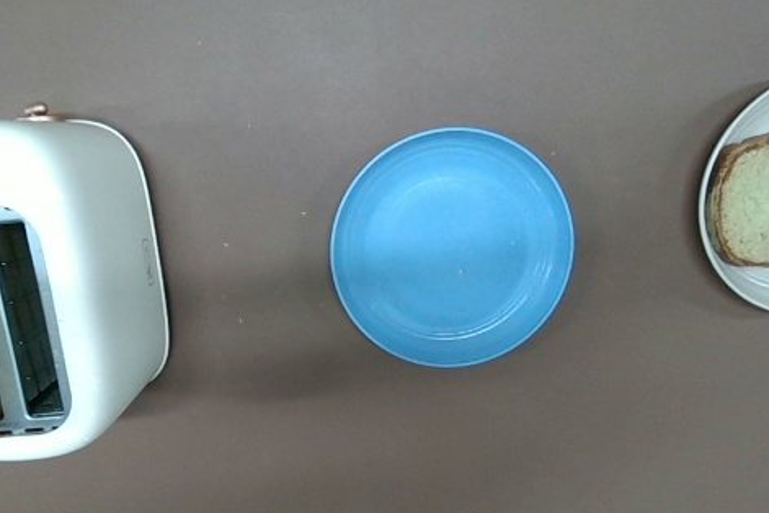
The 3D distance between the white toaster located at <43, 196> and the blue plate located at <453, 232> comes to 0.318 meters.
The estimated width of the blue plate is 0.197 meters.
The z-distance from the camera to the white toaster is 0.383 meters.
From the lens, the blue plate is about 0.532 meters away.
